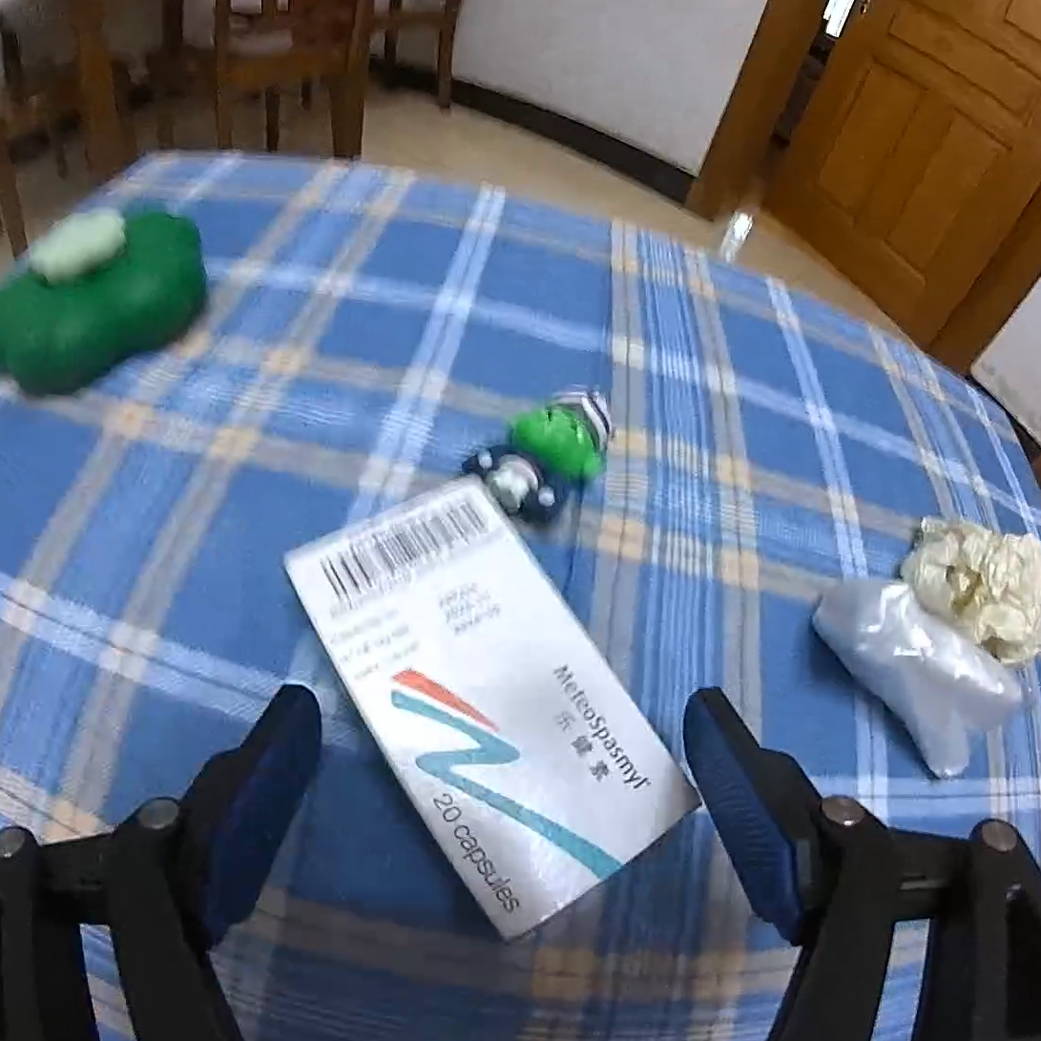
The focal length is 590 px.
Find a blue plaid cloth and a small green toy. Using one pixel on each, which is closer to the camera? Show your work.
Blue plaid cloth: pixel (40, 607), depth ≈ 11.7 cm
Small green toy: pixel (554, 452), depth ≈ 15.4 cm
Depths: 11.7 < 15.4
Closer to the camera: blue plaid cloth
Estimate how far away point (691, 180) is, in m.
1.489
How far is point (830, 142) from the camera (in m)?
1.375
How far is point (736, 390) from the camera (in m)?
0.208
